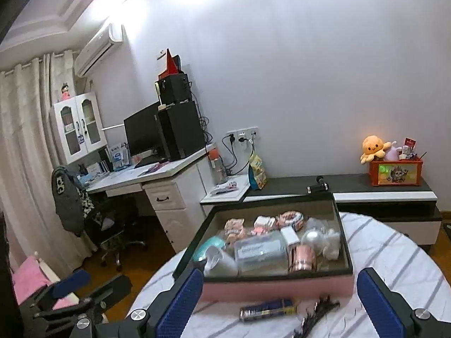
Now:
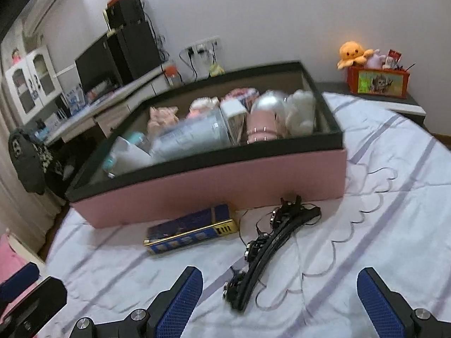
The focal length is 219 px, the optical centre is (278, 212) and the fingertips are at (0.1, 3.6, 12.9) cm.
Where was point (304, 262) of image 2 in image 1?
[330, 328]
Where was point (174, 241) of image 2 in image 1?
[258, 316]
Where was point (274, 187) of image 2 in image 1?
[316, 291]
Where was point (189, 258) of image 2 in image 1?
[268, 325]
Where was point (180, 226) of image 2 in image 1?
[262, 308]
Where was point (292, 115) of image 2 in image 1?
[326, 248]
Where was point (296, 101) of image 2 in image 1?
[329, 238]
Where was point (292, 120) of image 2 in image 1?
[326, 250]
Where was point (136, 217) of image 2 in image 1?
[225, 299]
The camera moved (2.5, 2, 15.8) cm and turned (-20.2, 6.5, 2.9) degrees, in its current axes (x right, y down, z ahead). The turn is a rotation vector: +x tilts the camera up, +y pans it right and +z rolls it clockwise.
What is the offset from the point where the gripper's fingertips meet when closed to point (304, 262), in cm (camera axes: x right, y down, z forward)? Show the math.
Match in image 1: (330, 328)
Lens distortion: too large to triangulate
Estimated depth ≈ 14.0 cm
Right of the camera = (x - centre x) · depth / focal length = (304 - 278) · 14.0 / 219 = 1.7 cm
Down from the camera = (y - centre y) · depth / focal length = (262 - 212) · 14.0 / 219 = 3.2 cm
From the fingertips = (right, down, depth) - fingertips = (1.7, 3.2, 14.0) - (0.1, 3.6, 12.9) = (1.6, -0.4, 1.1) cm
If I closed now, would that point be between the fingertips? maybe
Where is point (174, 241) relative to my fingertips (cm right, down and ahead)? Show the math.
Match in image 1: (258, 316)
Lens distortion: too large to triangulate
Estimated depth ≈ 15.7 cm
Right of the camera ≈ -8.2 cm
Down from the camera ≈ 2.3 cm
From the fingertips = (right, down, depth) - fingertips = (-8.2, 2.3, 15.7) - (0.1, 3.6, 12.9) = (-8.3, -1.3, 2.8) cm
If I closed now, would that point be between the fingertips? no
